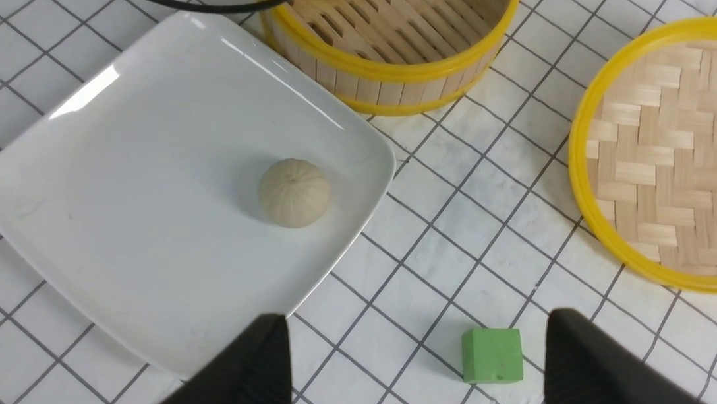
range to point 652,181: 486 mm
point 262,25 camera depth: 526 mm
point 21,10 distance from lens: 527 mm
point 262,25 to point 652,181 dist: 356 mm
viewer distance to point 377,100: 492 mm
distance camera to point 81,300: 431 mm
